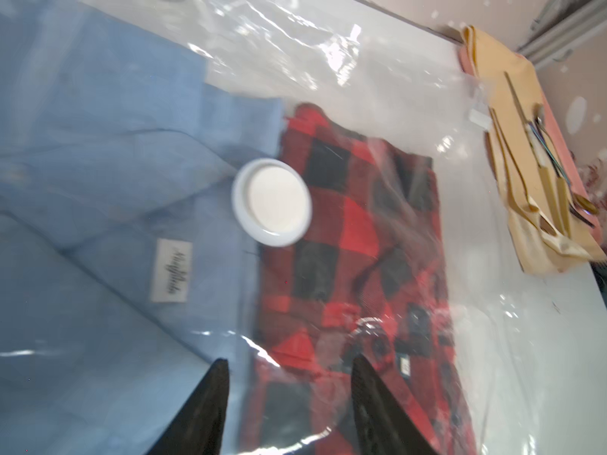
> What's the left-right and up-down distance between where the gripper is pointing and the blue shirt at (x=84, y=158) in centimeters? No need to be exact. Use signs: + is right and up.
(-11, 5)
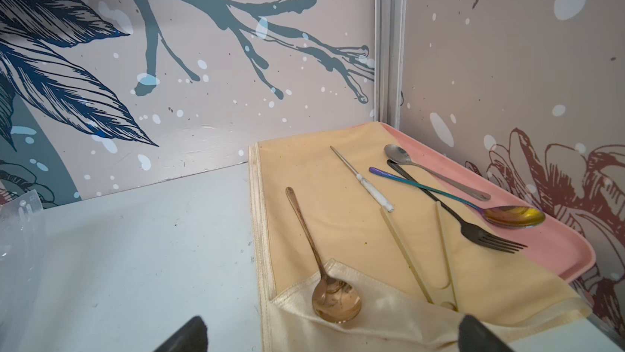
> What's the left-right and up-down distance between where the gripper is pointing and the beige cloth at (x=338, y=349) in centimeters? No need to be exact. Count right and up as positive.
(1, -10)
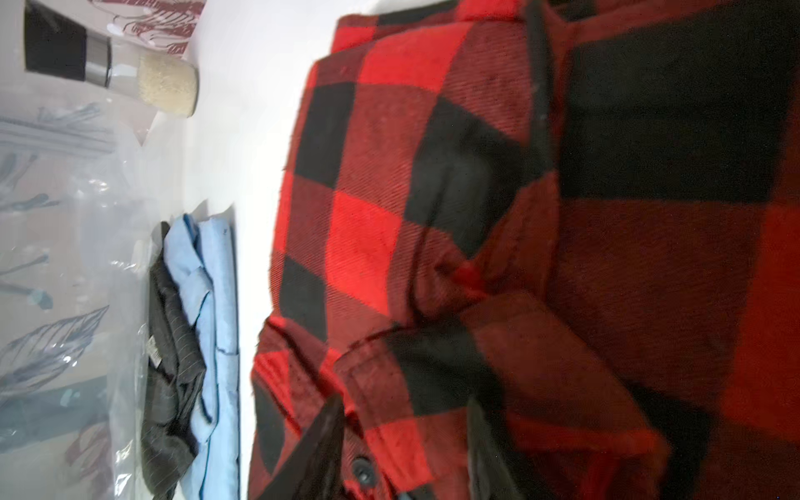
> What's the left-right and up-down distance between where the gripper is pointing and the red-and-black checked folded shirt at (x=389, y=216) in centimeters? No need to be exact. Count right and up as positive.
(0, 5)
